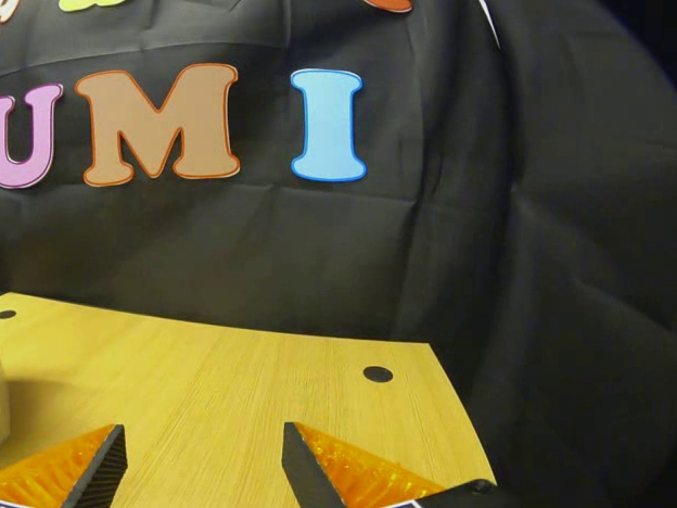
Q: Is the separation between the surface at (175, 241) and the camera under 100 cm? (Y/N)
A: Y
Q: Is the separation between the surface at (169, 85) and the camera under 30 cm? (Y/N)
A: N
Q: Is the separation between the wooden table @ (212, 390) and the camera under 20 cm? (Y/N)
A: N
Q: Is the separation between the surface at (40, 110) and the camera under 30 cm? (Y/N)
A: N
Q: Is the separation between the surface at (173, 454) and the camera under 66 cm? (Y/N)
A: Y
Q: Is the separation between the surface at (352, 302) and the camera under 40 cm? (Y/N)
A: N
